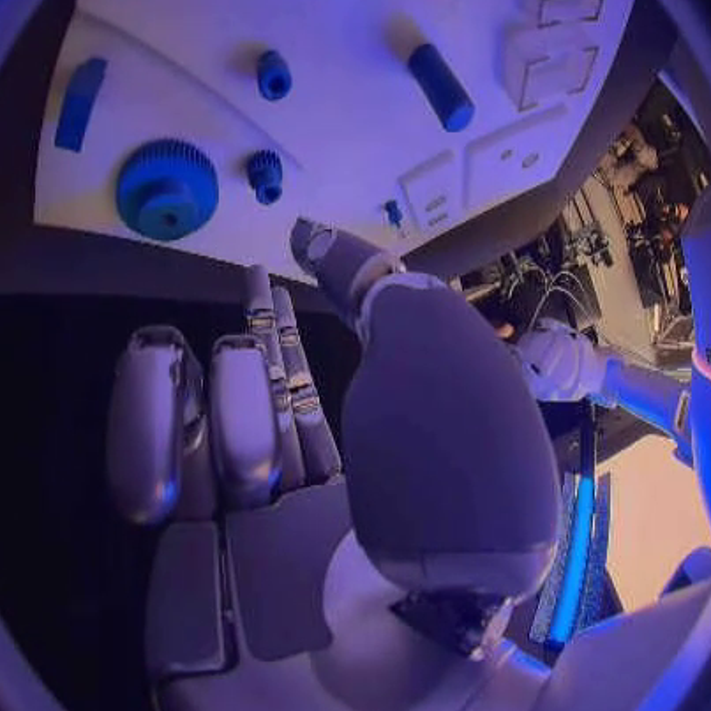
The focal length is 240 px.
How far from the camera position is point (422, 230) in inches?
10.92

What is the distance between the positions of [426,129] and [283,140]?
96 mm

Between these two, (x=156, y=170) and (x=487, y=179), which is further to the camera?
(x=487, y=179)

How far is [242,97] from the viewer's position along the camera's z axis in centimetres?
7.2

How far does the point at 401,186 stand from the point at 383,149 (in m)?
0.053

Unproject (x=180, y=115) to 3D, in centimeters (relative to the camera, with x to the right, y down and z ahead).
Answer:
(-8.0, -8.9, 6.9)

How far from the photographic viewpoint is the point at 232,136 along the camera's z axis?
0.307 ft

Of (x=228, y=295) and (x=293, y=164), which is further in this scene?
(x=228, y=295)

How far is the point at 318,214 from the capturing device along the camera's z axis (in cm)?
19.0

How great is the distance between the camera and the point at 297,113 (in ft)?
0.307

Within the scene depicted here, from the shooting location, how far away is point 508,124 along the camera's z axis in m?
0.137

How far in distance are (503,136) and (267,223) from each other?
0.213 metres

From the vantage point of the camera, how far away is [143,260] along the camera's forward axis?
14.2 cm

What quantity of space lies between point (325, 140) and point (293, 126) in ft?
0.080

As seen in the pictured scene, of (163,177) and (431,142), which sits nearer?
(163,177)

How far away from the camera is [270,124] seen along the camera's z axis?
9.2 centimetres

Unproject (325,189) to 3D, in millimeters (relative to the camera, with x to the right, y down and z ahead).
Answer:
(-22, -102, 165)
